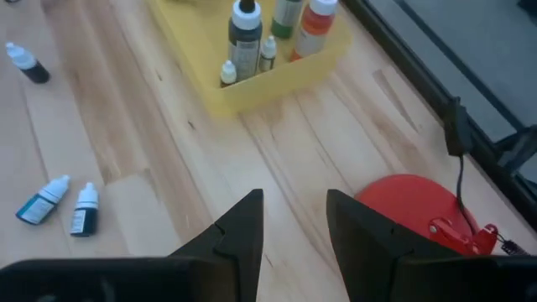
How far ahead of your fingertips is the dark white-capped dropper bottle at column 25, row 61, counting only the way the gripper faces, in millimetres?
193

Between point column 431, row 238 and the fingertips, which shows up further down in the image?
point column 431, row 238

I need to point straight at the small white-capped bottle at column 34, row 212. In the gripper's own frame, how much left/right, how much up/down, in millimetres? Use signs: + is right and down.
[-216, 76]

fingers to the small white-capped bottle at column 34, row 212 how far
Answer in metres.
0.251

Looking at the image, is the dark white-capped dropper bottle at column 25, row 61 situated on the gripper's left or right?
left

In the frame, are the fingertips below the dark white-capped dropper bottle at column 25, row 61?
yes

